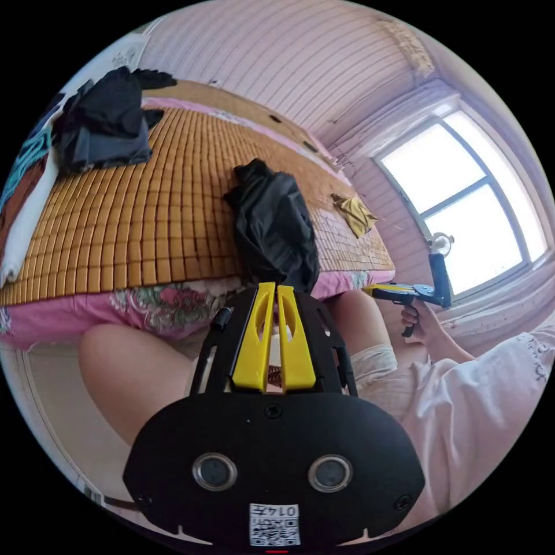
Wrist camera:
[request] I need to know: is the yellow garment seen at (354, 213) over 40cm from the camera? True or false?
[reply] true
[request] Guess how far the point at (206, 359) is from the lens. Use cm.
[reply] ~6.7cm
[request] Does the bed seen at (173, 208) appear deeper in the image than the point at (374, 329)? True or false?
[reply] false
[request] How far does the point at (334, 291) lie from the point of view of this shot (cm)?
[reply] ~51.8cm
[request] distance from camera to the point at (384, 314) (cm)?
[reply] ~165.9cm
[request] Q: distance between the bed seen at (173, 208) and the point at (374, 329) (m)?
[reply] ~0.546m
